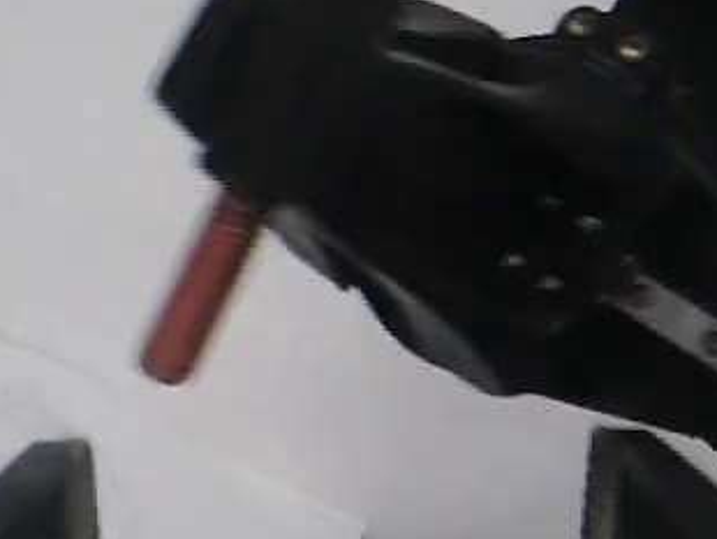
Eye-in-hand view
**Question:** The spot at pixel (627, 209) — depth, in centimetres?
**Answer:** That's 21.1 cm.

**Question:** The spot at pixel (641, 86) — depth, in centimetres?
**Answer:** Close to 22.7 cm.

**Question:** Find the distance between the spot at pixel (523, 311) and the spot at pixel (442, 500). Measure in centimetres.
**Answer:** Just about 58.0 cm.

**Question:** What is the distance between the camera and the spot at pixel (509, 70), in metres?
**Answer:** About 0.211 m from the camera.

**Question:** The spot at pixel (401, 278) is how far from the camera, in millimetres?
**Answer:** Somewhere near 216 mm.

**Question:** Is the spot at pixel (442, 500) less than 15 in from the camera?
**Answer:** No.

